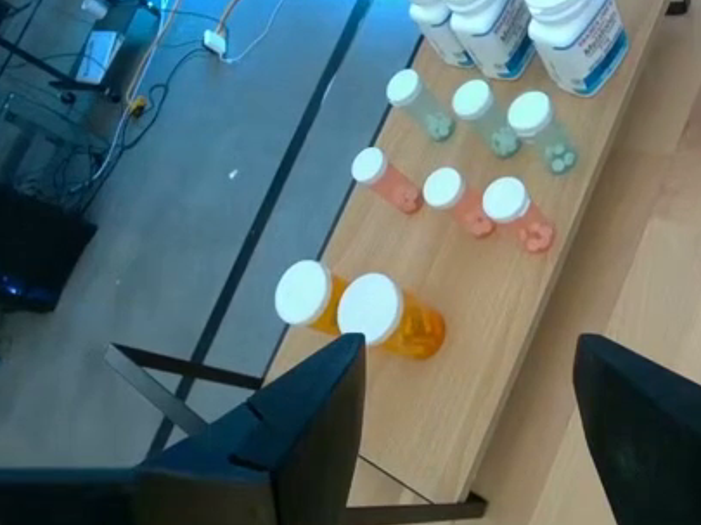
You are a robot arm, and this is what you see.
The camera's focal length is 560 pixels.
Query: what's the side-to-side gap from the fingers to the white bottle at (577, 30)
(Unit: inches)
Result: Right 3in
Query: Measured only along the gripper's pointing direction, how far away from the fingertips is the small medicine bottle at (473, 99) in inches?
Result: 11in
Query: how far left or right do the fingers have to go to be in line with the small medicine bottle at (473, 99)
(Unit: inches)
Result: Right 1in
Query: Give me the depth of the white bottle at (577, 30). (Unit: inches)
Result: 13in
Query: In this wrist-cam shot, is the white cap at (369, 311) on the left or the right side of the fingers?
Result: Left
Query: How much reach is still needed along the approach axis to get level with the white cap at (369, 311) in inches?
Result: 8in
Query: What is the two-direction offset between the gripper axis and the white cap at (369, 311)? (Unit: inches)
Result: Left 2in; down 3in
